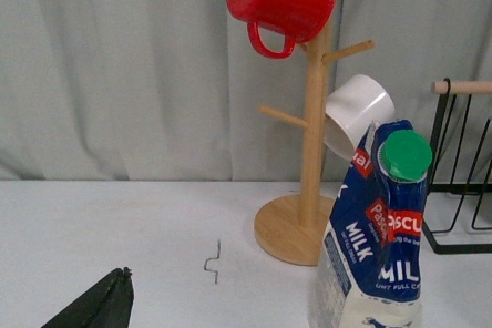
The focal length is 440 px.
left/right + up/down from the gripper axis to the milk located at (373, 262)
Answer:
It's 0.065m to the right and 0.126m down in the gripper's frame.
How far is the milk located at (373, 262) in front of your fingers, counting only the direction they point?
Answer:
About 0.151m.
